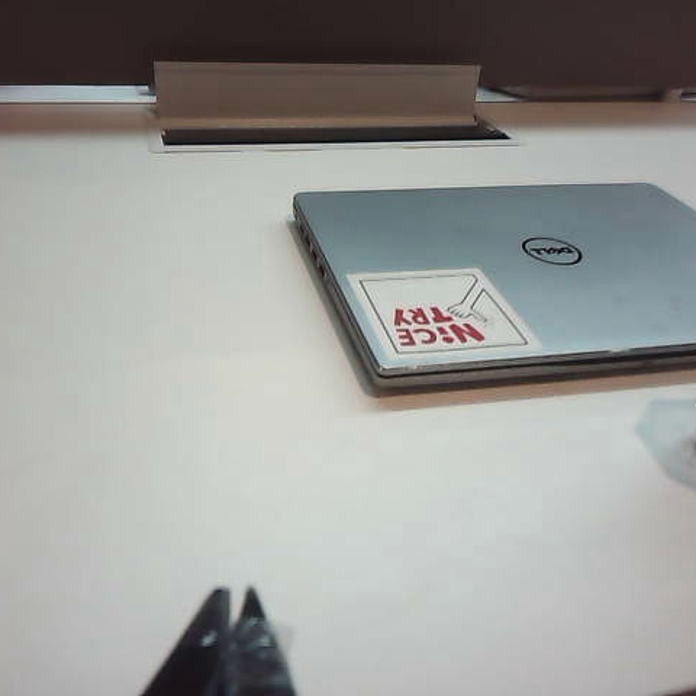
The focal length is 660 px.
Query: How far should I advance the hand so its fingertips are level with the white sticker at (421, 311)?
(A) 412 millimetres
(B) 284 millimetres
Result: B
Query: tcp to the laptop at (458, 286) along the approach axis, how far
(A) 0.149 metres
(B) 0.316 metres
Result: B
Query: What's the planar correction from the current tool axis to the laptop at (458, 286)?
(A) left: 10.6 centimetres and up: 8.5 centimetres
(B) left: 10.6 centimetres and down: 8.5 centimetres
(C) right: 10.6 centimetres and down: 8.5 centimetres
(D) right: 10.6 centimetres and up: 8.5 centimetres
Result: C
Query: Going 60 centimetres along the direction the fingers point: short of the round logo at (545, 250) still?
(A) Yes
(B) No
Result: B
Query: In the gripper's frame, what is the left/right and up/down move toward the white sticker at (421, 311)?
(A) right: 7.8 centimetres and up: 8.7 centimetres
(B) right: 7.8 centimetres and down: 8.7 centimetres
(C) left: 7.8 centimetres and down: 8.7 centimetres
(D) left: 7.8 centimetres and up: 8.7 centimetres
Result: B
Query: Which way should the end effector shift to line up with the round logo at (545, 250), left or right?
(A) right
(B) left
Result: A
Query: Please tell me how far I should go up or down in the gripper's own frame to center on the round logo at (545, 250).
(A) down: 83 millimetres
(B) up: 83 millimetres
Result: A
